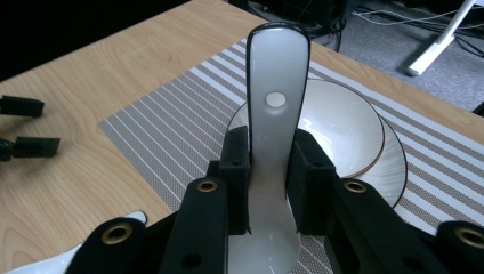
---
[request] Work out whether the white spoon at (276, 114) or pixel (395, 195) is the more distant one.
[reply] Pixel (395, 195).
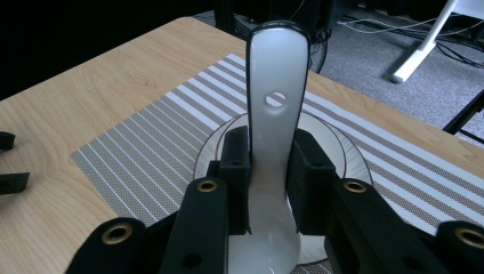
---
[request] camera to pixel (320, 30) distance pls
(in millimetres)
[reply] 1557 millimetres.
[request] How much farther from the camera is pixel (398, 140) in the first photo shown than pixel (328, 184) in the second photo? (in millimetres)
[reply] 179 millimetres.
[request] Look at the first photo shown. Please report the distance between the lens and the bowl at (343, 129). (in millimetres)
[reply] 246 millimetres.
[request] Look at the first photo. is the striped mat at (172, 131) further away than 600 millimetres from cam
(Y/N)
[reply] N.
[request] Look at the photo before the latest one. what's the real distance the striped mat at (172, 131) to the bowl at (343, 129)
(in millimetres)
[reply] 198 millimetres.
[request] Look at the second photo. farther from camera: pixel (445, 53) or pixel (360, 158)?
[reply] Pixel (445, 53).
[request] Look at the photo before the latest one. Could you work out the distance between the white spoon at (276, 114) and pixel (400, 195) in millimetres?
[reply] 193 millimetres.
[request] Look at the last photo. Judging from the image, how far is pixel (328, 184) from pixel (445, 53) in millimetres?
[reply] 1915 millimetres.
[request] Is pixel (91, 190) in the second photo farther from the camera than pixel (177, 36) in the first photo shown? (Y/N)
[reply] N.
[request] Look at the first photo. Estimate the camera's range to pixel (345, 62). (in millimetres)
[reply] 390 millimetres.
